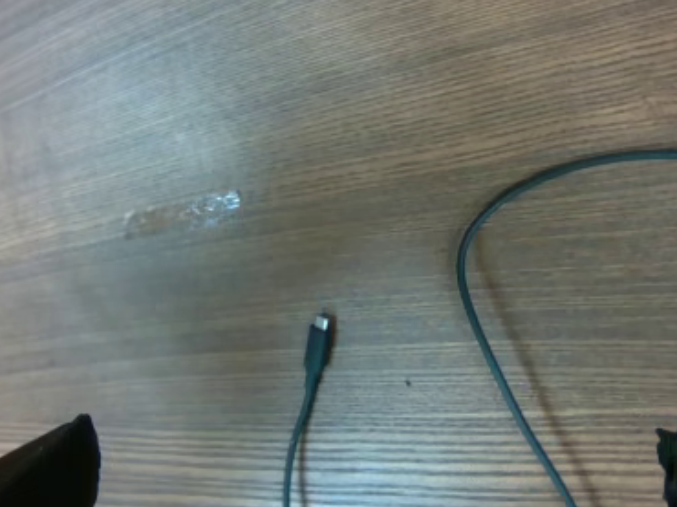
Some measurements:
The axial distance from the jaws to the charger located at (293, 442) is 0.177 metres.
Measured sideways from the fingers, the position of the charger located at (293, 442) is 0.051 metres left.
